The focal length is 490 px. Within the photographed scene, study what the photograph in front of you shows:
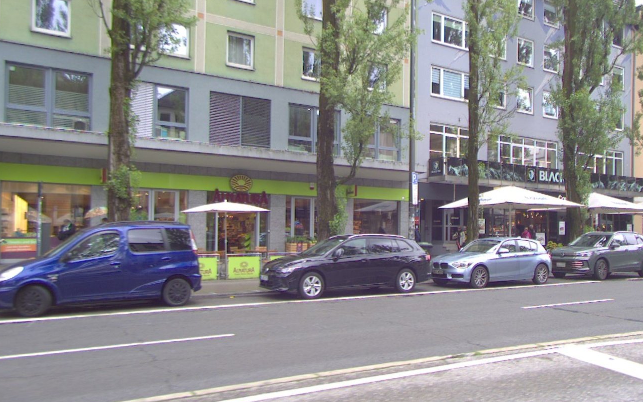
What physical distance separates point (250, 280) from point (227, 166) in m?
8.94

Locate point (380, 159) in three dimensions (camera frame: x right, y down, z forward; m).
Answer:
(2.79, -1.89, 23.29)

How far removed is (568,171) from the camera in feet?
79.4

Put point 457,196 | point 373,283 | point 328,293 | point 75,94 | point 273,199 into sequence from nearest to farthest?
1. point 328,293
2. point 373,283
3. point 75,94
4. point 273,199
5. point 457,196

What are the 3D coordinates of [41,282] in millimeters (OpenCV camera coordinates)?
(-5152, 1463, 9287)

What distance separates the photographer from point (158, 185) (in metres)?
20.7

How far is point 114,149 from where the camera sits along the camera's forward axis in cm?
1451

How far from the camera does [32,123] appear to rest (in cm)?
1879

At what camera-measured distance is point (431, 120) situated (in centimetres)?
2752

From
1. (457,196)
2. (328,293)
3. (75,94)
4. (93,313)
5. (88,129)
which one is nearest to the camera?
(93,313)

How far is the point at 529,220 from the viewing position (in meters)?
38.5

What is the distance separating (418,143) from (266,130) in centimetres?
876

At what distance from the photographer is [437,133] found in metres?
31.4

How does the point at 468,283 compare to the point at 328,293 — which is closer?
the point at 328,293

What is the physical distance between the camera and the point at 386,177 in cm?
2564

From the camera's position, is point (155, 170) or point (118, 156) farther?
point (155, 170)

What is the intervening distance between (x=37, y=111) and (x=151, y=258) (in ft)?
39.9

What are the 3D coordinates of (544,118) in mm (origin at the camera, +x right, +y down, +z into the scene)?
(14478, -5150, 31733)

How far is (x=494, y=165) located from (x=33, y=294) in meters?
24.1

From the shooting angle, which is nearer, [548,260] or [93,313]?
[93,313]

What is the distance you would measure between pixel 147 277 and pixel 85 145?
10427 mm

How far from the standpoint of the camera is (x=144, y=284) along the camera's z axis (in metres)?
9.92

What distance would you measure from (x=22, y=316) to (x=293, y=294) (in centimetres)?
533
